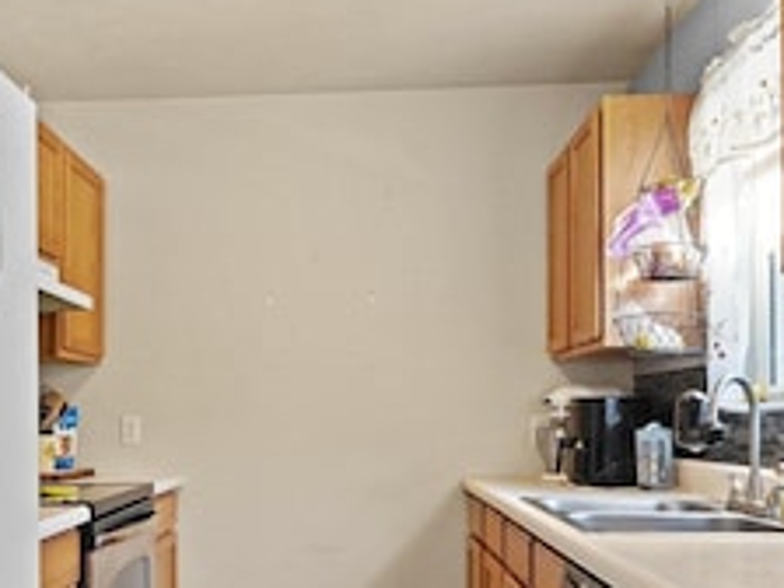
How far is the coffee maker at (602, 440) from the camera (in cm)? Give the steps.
Edges: (602, 394), (602, 486)
Physical span: about 30.5 cm
Span in the image = 486 - 394 = 92 px
Focal length: about 1000 px
Depth = focal length * physical span / span in the image = 1000 * 30.5 / 92 = 331.5 cm
